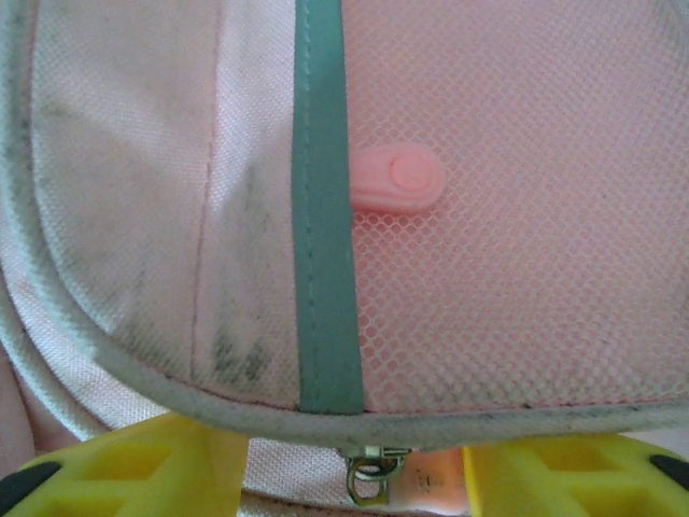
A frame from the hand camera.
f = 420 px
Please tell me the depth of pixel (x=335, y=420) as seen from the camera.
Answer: 0.066 m
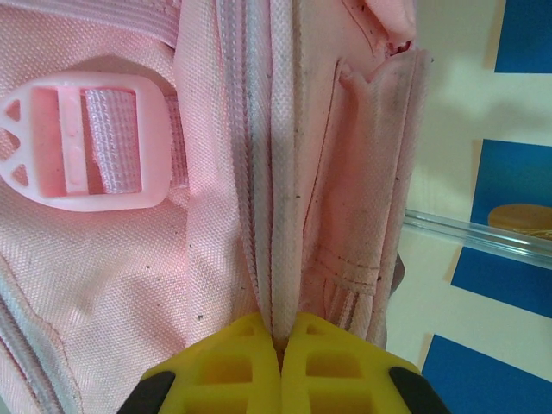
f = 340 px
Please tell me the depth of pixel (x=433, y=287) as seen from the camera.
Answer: 0.726 m
